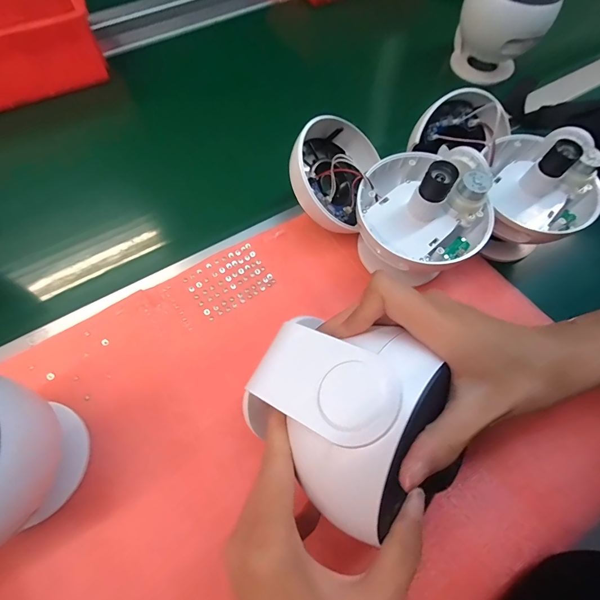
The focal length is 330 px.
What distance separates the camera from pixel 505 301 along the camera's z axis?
330 mm

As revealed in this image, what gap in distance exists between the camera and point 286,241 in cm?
35.7

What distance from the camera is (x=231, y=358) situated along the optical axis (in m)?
0.31

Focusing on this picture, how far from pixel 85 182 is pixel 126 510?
0.58 metres

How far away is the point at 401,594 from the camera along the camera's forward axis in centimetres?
14.0

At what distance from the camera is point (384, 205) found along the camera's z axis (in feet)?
0.97

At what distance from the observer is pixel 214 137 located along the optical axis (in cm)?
85.4

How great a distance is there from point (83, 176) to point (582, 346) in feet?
2.45

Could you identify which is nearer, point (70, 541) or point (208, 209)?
point (70, 541)

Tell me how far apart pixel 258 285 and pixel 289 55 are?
2.110 feet

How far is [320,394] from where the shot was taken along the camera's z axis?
0.16 meters

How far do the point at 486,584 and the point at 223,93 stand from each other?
3.129 ft

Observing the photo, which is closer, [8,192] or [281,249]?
[281,249]

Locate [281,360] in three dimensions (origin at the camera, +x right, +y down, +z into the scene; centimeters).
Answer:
(-1.1, 3.5, 19.0)

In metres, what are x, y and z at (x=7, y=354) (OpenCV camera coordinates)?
(-0.276, 0.051, 0.311)

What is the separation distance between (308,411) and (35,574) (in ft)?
0.85

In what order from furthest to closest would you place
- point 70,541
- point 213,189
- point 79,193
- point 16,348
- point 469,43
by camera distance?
1. point 213,189
2. point 79,193
3. point 469,43
4. point 16,348
5. point 70,541

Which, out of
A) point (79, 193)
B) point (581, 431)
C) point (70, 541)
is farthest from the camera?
point (79, 193)

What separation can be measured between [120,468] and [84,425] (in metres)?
0.05

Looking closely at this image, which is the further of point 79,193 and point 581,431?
point 79,193

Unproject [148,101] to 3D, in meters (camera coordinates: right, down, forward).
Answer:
(-0.366, -0.481, 0.801)

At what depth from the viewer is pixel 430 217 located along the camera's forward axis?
11.58 inches

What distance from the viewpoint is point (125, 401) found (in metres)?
0.29
